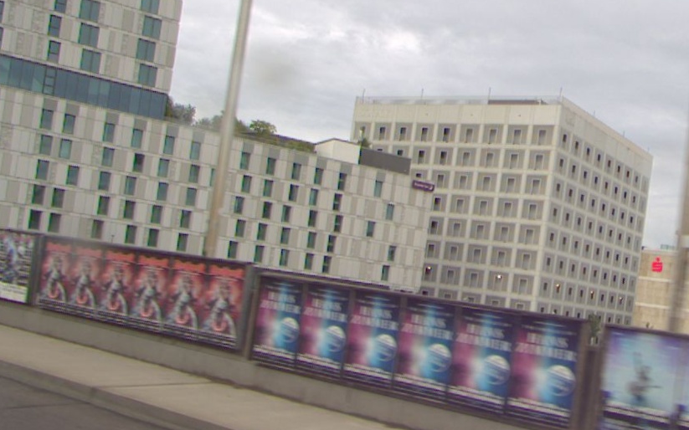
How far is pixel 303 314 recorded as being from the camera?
27.8 ft

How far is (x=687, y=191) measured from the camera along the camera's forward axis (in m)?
6.39

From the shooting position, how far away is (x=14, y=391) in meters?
8.42

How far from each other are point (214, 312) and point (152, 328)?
103 centimetres

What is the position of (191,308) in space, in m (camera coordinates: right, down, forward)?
(-1.62, 1.00, 9.62)

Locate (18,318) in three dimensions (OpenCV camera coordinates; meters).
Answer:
(-4.15, 1.34, 11.91)

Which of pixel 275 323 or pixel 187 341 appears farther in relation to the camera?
pixel 187 341

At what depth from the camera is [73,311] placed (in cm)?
1097

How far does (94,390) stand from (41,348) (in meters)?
2.67

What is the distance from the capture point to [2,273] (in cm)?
1217

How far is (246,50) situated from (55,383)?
4.31m

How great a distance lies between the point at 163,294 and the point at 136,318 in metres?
0.51

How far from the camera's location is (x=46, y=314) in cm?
1154

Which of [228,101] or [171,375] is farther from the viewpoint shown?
[228,101]

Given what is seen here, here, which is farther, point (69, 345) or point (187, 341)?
point (69, 345)

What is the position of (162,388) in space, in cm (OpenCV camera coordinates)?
(-171, 165, 850)

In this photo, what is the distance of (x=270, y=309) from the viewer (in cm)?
878

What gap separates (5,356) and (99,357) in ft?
3.34

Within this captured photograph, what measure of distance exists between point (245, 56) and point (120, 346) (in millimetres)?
3635

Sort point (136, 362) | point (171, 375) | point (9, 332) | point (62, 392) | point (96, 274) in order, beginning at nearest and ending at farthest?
point (62, 392) → point (171, 375) → point (136, 362) → point (96, 274) → point (9, 332)

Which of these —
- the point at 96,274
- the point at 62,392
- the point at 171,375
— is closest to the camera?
the point at 62,392

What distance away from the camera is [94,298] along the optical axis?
10719 millimetres

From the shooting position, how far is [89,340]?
35.4ft
